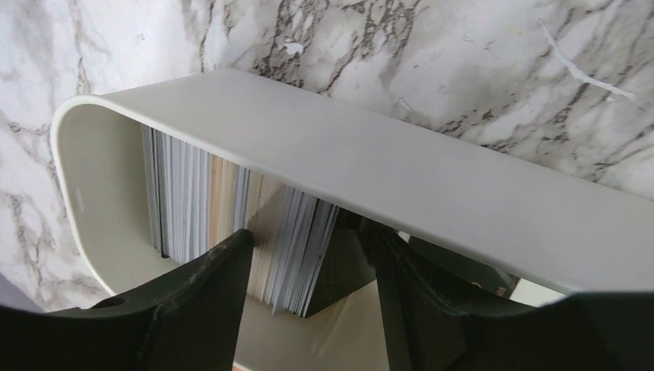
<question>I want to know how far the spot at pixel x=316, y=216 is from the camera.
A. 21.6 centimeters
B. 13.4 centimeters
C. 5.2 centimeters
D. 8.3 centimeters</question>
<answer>B.</answer>
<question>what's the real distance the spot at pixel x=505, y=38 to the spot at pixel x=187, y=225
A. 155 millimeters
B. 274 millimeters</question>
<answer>A.</answer>
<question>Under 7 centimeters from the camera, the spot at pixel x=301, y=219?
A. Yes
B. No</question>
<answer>B.</answer>
